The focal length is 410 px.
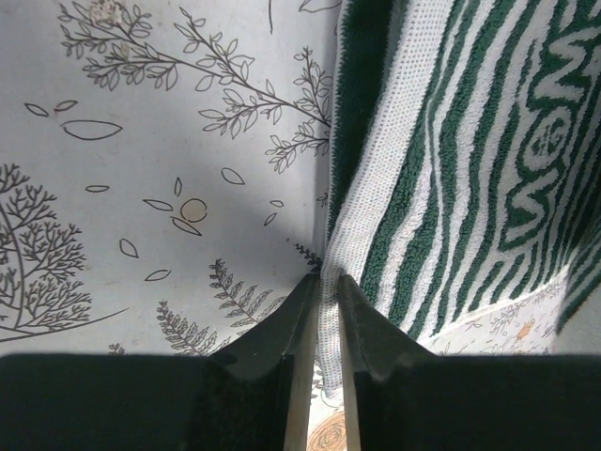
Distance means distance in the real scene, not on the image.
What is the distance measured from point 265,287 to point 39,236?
67mm

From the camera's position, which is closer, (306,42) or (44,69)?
(44,69)

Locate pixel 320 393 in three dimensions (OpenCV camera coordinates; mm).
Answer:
(10, 79, 188)

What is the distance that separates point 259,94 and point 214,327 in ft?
0.251

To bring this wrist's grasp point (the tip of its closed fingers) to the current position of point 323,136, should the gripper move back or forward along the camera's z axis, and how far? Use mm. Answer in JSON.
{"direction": "back", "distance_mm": 23}

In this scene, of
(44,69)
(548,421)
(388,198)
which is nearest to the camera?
(548,421)

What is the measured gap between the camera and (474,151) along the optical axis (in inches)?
5.98

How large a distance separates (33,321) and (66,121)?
0.052m

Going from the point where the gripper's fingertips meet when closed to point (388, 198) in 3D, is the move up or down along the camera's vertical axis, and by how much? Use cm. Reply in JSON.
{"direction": "up", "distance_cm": 3.0}

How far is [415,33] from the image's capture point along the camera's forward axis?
108mm

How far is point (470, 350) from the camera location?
25.9 centimetres

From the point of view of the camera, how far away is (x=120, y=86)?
0.092 m

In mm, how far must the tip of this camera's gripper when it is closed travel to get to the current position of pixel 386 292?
29

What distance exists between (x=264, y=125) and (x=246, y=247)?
1.52 inches

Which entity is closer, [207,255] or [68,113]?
[68,113]

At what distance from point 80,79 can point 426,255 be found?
13.0 centimetres

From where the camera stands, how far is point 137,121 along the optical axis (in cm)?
9.7

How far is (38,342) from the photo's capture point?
0.109 m

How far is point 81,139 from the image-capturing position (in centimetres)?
9.3

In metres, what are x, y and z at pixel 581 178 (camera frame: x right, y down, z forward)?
(0.153, -0.025, 0.206)

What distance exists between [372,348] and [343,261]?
62 mm

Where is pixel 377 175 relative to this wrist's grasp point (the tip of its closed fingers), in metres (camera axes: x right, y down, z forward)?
(0.014, -0.037, -0.023)

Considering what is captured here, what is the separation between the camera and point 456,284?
18.8 centimetres

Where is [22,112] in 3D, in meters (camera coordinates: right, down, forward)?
(-0.056, -0.023, 0.086)

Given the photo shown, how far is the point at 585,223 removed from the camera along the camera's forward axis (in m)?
0.228

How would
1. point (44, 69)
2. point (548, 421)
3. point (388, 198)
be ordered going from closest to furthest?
point (548, 421), point (44, 69), point (388, 198)

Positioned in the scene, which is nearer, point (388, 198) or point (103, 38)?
point (103, 38)
